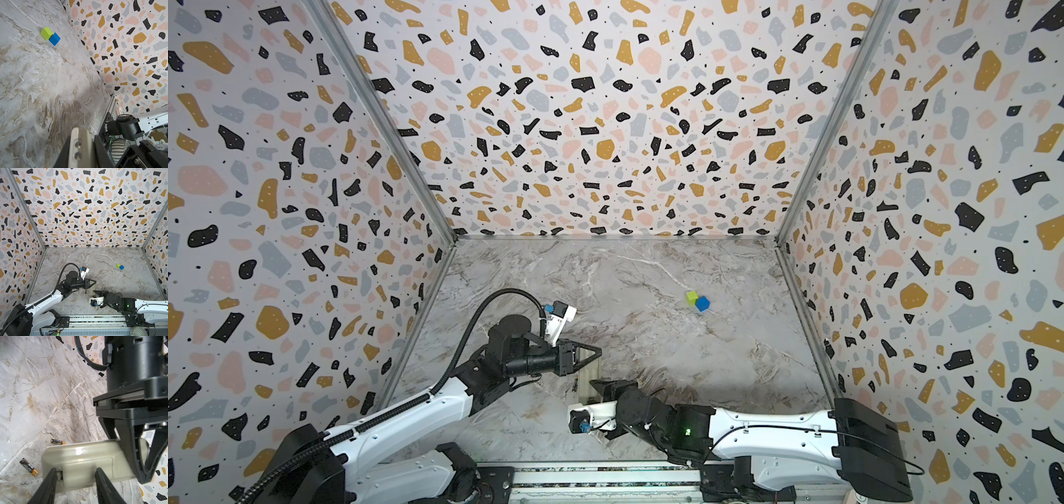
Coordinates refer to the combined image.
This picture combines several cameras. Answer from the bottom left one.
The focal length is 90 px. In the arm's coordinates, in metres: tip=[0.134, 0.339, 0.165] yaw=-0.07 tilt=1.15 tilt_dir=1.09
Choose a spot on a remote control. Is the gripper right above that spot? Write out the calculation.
Remote control: pixel (82, 452)
Going straight down, the gripper lands at: (73, 473)
Error right in the image ~ 0.005 m
Error up in the image ~ 0.018 m
Image right, in the arm's axes = (cos(yaw), sin(yaw)) = (cos(-0.07), sin(-0.07)) = (0.998, -0.070)
Image up, in the arm's axes = (-sin(yaw), cos(yaw)) = (0.070, 0.998)
Move = error right * image right + error up * image up = 0.005 * (0.998, -0.070) + 0.018 * (0.070, 0.998) = (0.006, 0.018) m
Target = tip + move = (0.134, 0.339) + (0.006, 0.018) = (0.140, 0.357) m
Distance to move = sqrt(0.006**2 + 0.018**2) = 0.019 m
Lined up (within 0.02 m)? 0.019 < 0.02, so yes
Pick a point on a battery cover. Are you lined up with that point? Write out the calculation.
Battery cover: pixel (80, 466)
Going straight down, the gripper lands at: (73, 473)
Error right in the image ~ 0.006 m
Error up in the image ~ 0.005 m
Image right, in the arm's axes = (cos(yaw), sin(yaw)) = (cos(-0.07), sin(-0.07)) = (0.998, -0.070)
Image up, in the arm's axes = (-sin(yaw), cos(yaw)) = (0.070, 0.998)
Move = error right * image right + error up * image up = 0.006 * (0.998, -0.070) + 0.005 * (0.070, 0.998) = (0.006, 0.005) m
Target = tip + move = (0.134, 0.339) + (0.006, 0.005) = (0.140, 0.344) m
Distance to move = sqrt(0.006**2 + 0.005**2) = 0.008 m
Lined up (within 0.02 m)? 0.008 < 0.02, so yes
